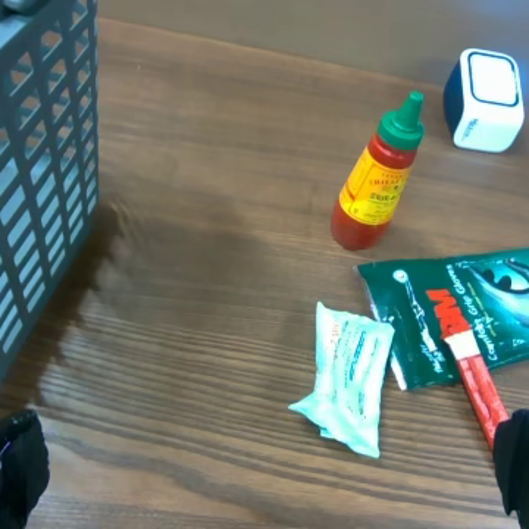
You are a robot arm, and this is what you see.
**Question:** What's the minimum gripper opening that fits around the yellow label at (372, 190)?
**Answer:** It measures about 2.1 inches.

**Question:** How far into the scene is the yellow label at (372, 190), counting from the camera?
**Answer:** Close to 18.2 inches.

